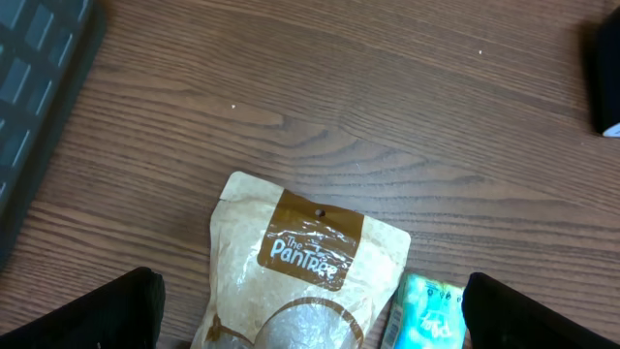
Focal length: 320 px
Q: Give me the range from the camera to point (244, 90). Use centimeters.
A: Approx. 27.3 cm
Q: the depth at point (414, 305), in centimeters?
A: Approx. 23.1 cm
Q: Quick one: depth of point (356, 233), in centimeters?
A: Approx. 24.2 cm
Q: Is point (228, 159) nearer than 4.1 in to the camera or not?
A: No
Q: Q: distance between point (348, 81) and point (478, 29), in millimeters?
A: Approx. 145 mm
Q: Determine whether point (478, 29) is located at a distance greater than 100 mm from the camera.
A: Yes
